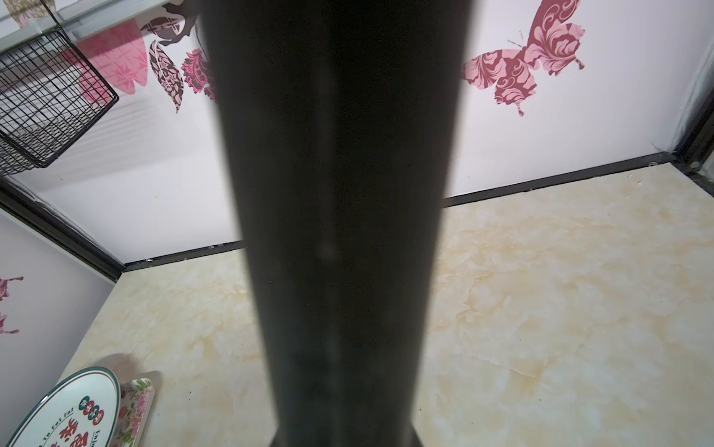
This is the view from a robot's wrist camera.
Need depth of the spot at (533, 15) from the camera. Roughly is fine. About 383 millimetres.
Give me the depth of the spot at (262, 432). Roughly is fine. 379 millimetres from the camera.
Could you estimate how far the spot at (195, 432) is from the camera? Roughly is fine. Depth: 399 millimetres.
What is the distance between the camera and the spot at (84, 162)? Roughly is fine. 496 millimetres.
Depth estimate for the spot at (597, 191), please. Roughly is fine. Somewhere near 480 millimetres.
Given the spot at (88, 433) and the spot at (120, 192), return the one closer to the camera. the spot at (88, 433)
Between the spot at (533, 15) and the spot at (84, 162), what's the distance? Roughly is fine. Around 771 millimetres.
